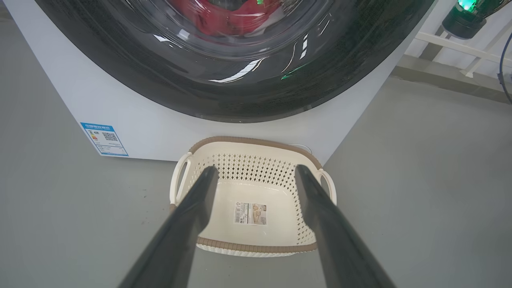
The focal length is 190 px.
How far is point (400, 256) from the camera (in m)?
0.446
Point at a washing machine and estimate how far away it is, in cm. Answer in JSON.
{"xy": [175, 72], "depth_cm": 28.0}
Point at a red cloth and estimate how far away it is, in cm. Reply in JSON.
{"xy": [217, 21], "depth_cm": 32.3}
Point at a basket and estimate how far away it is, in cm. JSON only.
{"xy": [255, 162], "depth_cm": 47.4}
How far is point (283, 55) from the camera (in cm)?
28.3
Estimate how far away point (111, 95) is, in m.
0.343
